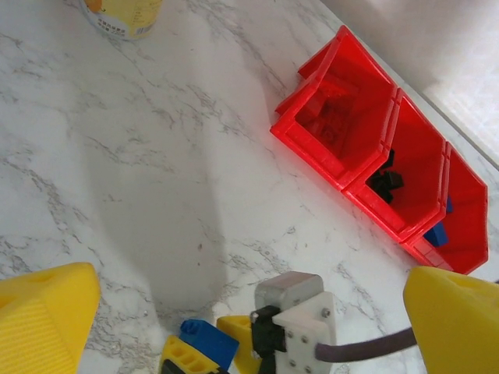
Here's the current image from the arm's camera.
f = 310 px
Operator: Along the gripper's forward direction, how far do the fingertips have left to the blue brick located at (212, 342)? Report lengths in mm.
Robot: 76 millimetres
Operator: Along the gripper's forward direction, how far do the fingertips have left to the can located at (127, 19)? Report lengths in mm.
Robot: 261 millimetres
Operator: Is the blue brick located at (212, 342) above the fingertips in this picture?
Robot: no
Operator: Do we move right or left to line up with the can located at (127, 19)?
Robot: left
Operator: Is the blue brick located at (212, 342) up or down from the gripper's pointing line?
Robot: down
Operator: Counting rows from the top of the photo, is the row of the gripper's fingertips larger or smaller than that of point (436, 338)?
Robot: smaller
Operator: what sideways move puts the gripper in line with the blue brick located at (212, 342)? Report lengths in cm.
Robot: left by 3.0 centimetres
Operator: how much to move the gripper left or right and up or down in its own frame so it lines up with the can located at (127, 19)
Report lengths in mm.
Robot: left by 122 millimetres / up by 68 millimetres
